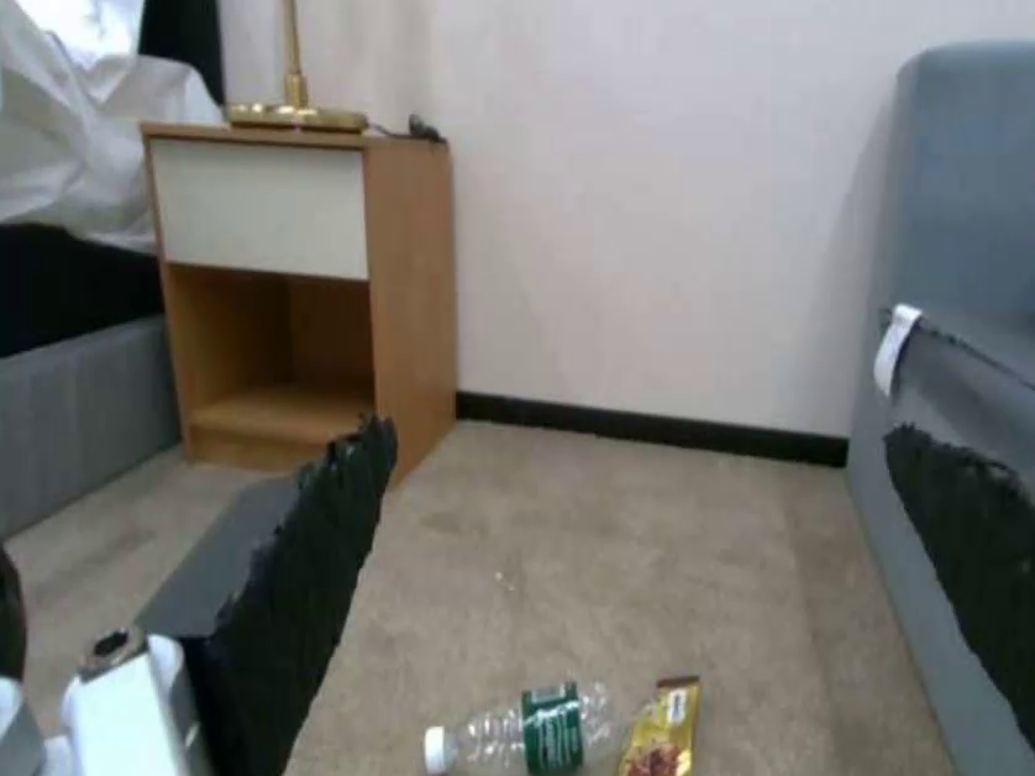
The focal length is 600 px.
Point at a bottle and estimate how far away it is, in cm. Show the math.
Pixel: (562, 728)
Edges: (425, 758), (618, 716)
Size in pixels = √((618 - 425)² + (758 - 716)²) = 198 px
Actual size ≈ 19.7 cm
Depth = focal length × actual size / size in pixels = 600 × 19.7 / 198 = 59.7 cm
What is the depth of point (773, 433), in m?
1.228
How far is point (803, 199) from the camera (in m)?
1.119
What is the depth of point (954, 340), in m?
0.660
